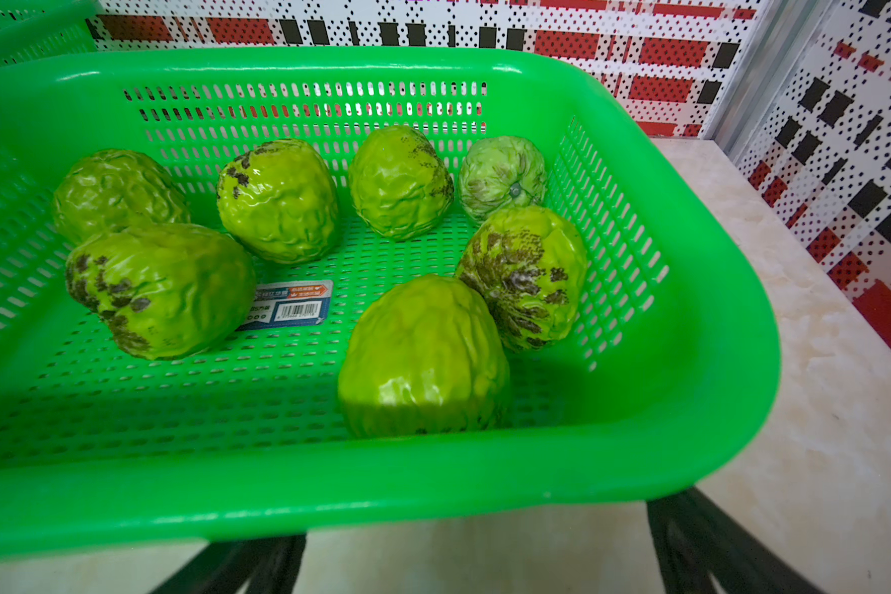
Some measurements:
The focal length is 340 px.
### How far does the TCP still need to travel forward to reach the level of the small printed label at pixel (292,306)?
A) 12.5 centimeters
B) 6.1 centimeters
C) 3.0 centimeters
A) 12.5 centimeters

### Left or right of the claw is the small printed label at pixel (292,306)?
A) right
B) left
B) left

